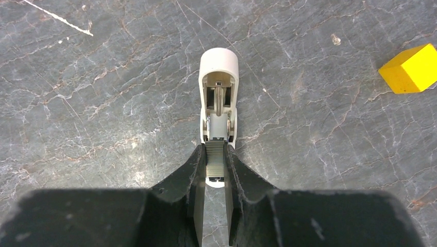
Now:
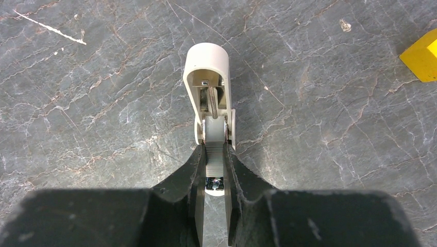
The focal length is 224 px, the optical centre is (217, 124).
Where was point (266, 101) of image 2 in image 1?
[264, 101]
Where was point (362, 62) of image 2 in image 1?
[347, 72]
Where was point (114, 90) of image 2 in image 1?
[119, 83]
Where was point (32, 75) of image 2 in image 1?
[33, 62]
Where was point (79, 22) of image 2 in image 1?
[86, 13]
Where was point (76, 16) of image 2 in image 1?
[83, 6]
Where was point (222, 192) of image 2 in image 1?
[221, 184]
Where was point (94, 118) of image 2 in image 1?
[97, 108]
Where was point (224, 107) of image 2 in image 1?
[229, 105]
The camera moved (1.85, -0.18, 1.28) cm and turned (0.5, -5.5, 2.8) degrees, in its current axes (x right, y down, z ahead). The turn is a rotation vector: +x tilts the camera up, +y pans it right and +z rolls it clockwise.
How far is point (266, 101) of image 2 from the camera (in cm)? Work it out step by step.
Same point in image 1: (264, 101)
Lens distortion: small
With the camera's turn undone = (264, 101) rotated by (-0.5, 5.5, -2.8) degrees = (286, 100)
Parallax in x = 286 - 266 = 20 px
Pixels from centre = 286 - 217 = 69 px
Depth = (focal length × move right - pixels from centre × move ahead) / parallax = (224 × 1.85 - 69 × 1.28) / 20 = (414.4 - 88.32) / 20 = 326.08 / 20 = 16.3 cm
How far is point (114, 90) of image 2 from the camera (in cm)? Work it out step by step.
Same point in image 1: (119, 83)
Lens distortion: small
With the camera's turn undone = (119, 83) rotated by (-0.5, 5.5, -2.8) degrees = (142, 91)
Parallax in x = 142 - 114 = 28 px
Pixels from centre = 142 - 217 = -75 px
Depth = (focal length × move right - pixels from centre × move ahead) / parallax = (224 × 1.85 - (-75) × 1.28) / 28 = (414.4 - (-96)) / 28 = 510.4 / 28 = 18.2 cm
